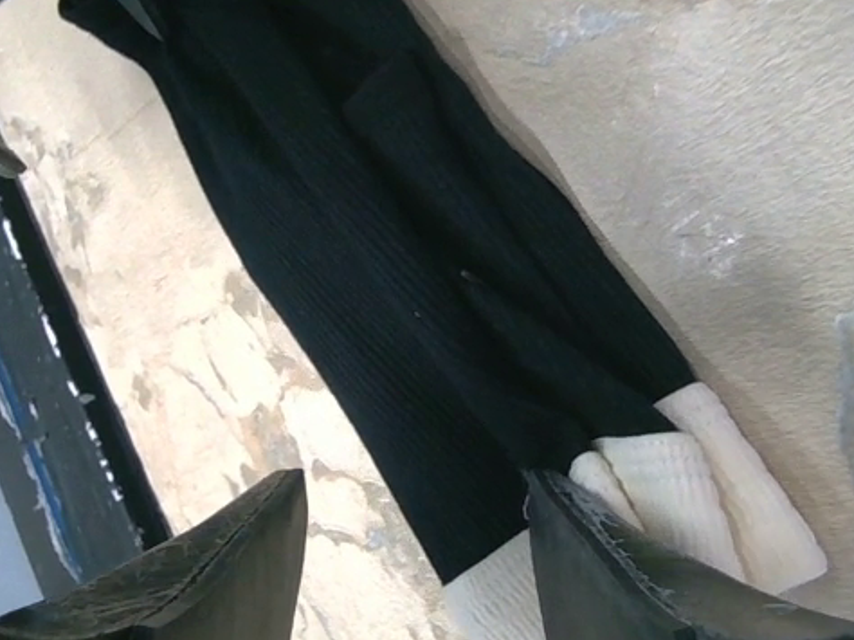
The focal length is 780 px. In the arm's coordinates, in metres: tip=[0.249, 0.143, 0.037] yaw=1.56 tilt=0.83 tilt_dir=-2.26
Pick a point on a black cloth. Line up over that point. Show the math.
Black cloth: pixel (492, 352)
Spot straight below the gripper: (485, 439)
Error right in the picture ≈ 0.000 m
Error up in the picture ≈ 0.018 m
Picture right, in the arm's axes = (cos(yaw), sin(yaw)) = (cos(1.56), sin(1.56)) = (0.011, 1.000)
Picture up, in the arm's axes = (-sin(yaw), cos(yaw)) = (-1.000, 0.011)
Move = error right × picture right + error up × picture up = 0.000 × (0.011, 1.000) + 0.018 × (-1.000, 0.011) = (-0.018, 0.000) m
New position = tip + move = (0.249, 0.143) + (-0.018, 0.000) = (0.231, 0.143) m
Distance to move = √((-0.018)² + 0.000²) = 0.018 m
Lined up already (within 0.02 m)? 0.018 < 0.02, so yes
